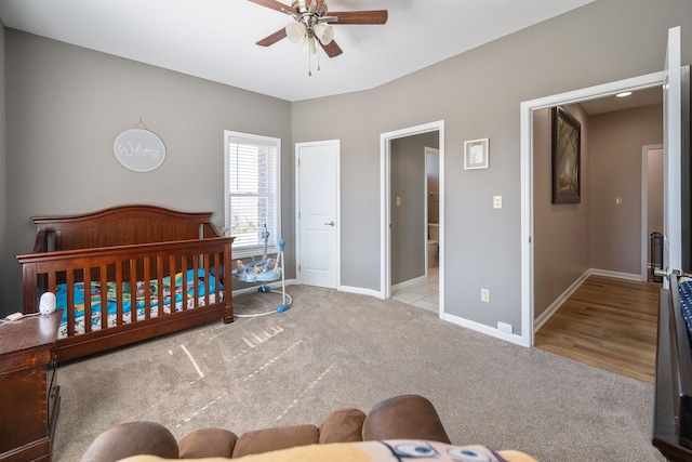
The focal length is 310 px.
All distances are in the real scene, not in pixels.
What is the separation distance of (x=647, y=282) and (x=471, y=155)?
12.5 feet

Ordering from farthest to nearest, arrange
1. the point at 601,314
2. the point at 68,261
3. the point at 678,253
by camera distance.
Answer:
the point at 601,314
the point at 68,261
the point at 678,253

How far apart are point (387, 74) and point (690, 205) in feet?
9.09

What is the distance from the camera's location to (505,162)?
2646 millimetres

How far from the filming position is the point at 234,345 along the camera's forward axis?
2.58 m

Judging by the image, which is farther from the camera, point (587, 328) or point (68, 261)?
point (587, 328)

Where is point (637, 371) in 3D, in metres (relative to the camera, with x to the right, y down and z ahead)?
(2.04, 0.98, 2.14)

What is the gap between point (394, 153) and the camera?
4148mm

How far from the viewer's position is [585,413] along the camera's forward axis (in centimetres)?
172

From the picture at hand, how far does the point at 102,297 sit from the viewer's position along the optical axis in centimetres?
228

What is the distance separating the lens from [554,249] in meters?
3.39

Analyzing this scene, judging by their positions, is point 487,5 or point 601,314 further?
point 601,314

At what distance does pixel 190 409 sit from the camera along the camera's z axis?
178 cm

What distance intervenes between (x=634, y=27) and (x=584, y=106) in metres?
2.91

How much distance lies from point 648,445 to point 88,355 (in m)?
3.58

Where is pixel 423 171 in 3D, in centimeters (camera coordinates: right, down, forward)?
(118, -91, 468)

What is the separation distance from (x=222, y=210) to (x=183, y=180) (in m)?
0.55

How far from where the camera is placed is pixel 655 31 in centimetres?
191

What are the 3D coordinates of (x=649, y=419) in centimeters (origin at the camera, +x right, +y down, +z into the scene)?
(165, 102, 166)

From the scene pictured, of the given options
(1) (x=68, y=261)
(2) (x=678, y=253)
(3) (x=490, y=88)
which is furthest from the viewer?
(3) (x=490, y=88)

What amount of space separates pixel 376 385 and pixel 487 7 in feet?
9.15

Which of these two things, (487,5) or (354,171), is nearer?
(487,5)

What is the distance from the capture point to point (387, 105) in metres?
3.67
